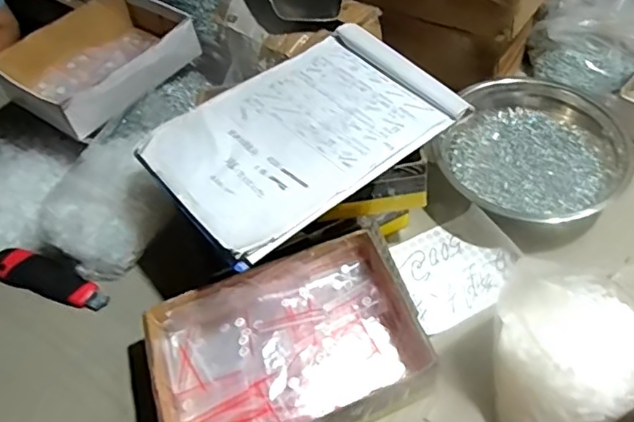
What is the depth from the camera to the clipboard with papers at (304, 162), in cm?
63.4
